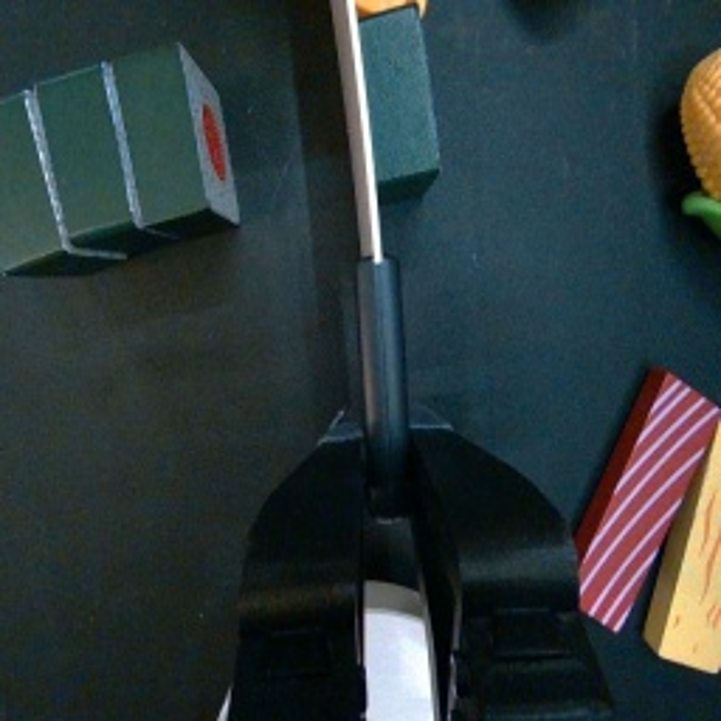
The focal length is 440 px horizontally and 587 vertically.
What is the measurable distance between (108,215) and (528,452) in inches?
5.56

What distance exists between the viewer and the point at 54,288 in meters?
0.155

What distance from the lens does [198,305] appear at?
154 millimetres

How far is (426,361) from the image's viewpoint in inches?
6.14

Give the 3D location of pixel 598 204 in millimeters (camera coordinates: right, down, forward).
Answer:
(82, -43, 152)

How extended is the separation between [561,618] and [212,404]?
12.2cm

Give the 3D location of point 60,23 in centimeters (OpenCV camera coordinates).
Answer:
(-10.0, -8.6, 14.6)

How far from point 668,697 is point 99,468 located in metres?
0.220

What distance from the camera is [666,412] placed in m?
0.149

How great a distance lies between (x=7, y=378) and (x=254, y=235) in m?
0.098

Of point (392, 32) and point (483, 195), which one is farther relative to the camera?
point (483, 195)

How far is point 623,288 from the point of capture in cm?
15.4

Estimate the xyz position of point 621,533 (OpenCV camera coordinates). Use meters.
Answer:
(0.091, 0.043, 0.154)

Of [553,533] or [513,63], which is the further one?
[513,63]

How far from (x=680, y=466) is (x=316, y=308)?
132mm

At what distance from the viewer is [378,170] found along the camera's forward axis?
11.5 centimetres

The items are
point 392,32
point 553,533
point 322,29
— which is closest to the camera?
point 553,533

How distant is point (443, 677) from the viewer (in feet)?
0.332

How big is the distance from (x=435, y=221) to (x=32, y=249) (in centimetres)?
11.6

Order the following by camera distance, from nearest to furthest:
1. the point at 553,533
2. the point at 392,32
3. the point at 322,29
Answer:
the point at 553,533
the point at 392,32
the point at 322,29

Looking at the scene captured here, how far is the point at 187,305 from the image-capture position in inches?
6.08

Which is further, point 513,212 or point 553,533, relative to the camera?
point 513,212

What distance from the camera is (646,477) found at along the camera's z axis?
0.152 metres
